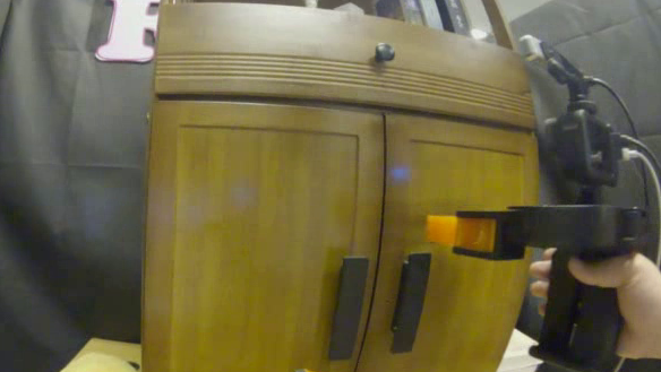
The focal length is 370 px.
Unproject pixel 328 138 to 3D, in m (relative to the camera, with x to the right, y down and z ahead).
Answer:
(0.000, -0.047, 0.320)

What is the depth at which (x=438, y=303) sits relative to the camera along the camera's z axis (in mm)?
340

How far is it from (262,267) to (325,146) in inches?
5.14

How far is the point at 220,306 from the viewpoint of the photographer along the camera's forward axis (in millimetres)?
284

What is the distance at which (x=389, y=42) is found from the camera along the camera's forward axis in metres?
0.330

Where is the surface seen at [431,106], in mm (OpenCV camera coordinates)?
(103, -84, 338)

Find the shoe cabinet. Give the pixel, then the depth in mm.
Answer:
(336, 242), 321 mm

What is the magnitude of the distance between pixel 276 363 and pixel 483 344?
0.800 feet

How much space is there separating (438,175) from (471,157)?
49 mm

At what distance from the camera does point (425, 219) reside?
0.336 m

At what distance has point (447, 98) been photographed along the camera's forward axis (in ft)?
1.130

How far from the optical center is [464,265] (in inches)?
13.67

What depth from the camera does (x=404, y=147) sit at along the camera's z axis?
33.4cm

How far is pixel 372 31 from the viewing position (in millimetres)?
326

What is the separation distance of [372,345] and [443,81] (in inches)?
11.58
